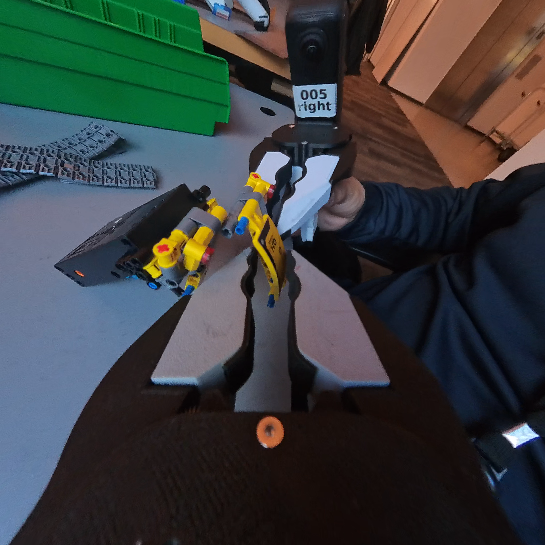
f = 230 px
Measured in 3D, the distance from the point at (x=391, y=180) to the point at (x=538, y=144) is 135.3 cm.
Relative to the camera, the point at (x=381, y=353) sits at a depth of 7.1 cm.
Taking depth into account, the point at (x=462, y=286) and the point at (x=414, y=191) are 16.6 cm apart.
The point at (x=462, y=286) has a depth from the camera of 21.1 cm.
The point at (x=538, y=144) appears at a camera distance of 212.7 cm.
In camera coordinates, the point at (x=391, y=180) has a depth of 222.0 cm.
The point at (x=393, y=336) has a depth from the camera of 7.7 cm.
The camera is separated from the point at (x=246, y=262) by 11.6 cm.
